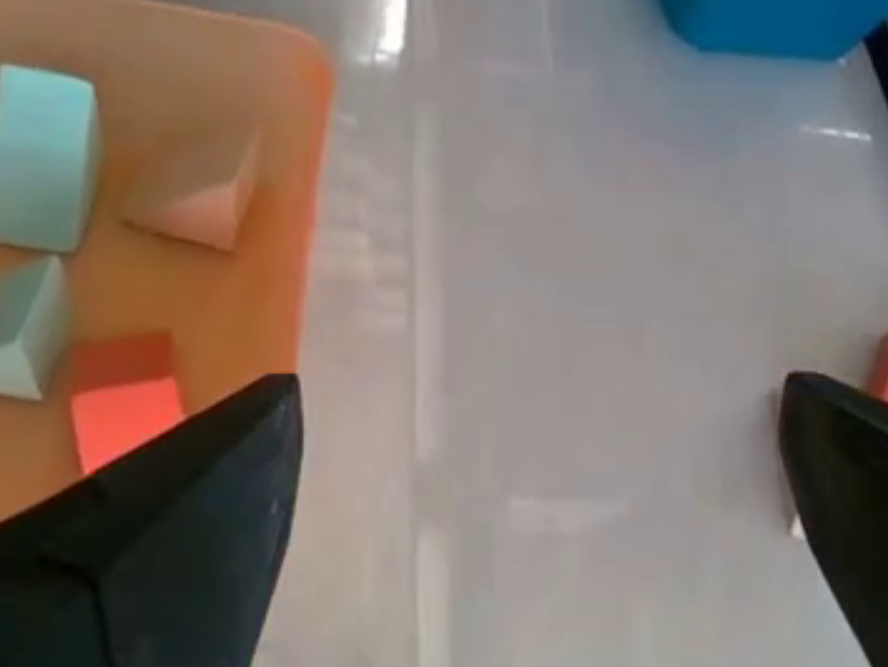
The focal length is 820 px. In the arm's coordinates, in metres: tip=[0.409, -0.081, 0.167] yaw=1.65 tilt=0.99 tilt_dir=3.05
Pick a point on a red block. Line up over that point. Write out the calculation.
Red block: at (124, 384)
Where the gripper would land: (350, 653)
Error right in the picture ≈ -0.074 m
Error up in the picture ≈ 0.060 m
Picture right, in the arm's axes = (cos(yaw), sin(yaw)) = (cos(1.65), sin(1.65)) = (-0.079, 0.997)
Picture up, in the arm's axes = (-sin(yaw), cos(yaw)) = (-0.997, -0.079)
Move = error right * picture right + error up * picture up = -0.074 * (-0.079, 0.997) + 0.060 * (-0.997, -0.079) = (-0.054, -0.079) m
Target = tip + move = (0.409, -0.081) + (-0.054, -0.079) = (0.355, -0.160) m
Length of the move = sqrt((-0.054)^2 + (-0.079)^2) = 0.096 m
Lined up before moving (within 0.02 m)? 0.096 >= 0.02, so no
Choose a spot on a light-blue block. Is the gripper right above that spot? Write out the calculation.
Light-blue block: at (46, 109)
Where the gripper would land: (350, 653)
Error right in the picture ≈ -0.118 m
Error up in the picture ≈ 0.147 m
Picture right, in the arm's axes = (cos(yaw), sin(yaw)) = (cos(1.65), sin(1.65)) = (-0.079, 0.997)
Picture up, in the arm's axes = (-sin(yaw), cos(yaw)) = (-0.997, -0.079)
Move = error right * picture right + error up * picture up = -0.118 * (-0.079, 0.997) + 0.147 * (-0.997, -0.079) = (-0.137, -0.129) m
Target = tip + move = (0.409, -0.081) + (-0.137, -0.129) = (0.272, -0.210) m
Length of the move = sqrt((-0.137)^2 + (-0.129)^2) = 0.188 m
Lined up (within 0.02 m)? 0.188 >= 0.02, so no
